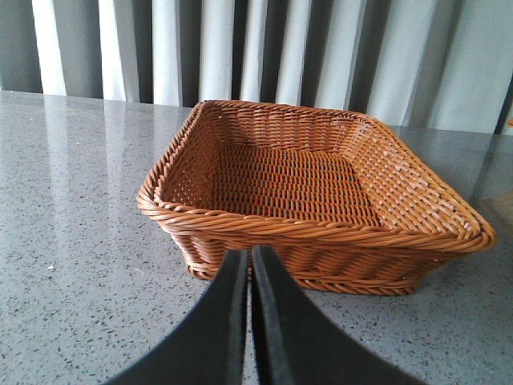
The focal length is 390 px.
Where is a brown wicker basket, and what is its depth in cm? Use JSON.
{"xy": [240, 228], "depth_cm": 24.4}
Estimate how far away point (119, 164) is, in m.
0.484
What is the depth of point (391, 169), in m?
0.412
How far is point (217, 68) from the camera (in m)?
0.760
